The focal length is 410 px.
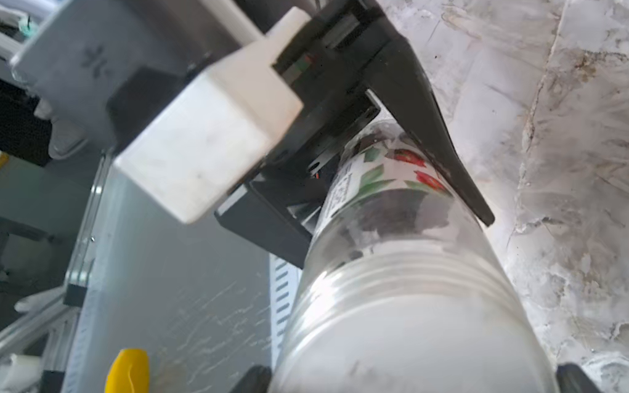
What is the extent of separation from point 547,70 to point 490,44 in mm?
77

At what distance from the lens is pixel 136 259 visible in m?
0.69

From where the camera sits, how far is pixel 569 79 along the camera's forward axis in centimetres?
31.6

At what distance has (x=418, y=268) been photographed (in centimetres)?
8.4

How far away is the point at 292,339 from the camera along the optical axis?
89 millimetres

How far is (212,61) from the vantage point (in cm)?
9.0

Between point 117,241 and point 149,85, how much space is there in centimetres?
72.7

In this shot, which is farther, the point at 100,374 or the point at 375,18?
the point at 100,374

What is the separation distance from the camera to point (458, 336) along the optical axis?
3.10 inches

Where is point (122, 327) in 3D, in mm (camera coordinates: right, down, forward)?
(-236, 154, 640)

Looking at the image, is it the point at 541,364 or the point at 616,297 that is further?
the point at 616,297

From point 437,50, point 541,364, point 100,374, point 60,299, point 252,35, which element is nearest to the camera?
point 541,364

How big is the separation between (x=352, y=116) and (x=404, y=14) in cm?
39.7

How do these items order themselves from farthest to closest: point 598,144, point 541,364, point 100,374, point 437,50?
point 100,374
point 437,50
point 598,144
point 541,364

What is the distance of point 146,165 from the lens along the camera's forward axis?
0.10 meters

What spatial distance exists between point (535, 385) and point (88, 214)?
0.93 m

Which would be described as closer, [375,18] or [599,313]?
[375,18]

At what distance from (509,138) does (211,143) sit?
1.033ft

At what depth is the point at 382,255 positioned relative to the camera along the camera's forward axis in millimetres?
90

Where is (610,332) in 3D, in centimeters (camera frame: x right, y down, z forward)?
(19.0, 8.4, 23.9)

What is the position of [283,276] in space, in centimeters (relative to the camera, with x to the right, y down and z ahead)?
(-2.5, 7.6, 46.8)

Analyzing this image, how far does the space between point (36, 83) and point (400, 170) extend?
0.296ft

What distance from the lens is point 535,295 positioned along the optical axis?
280 millimetres
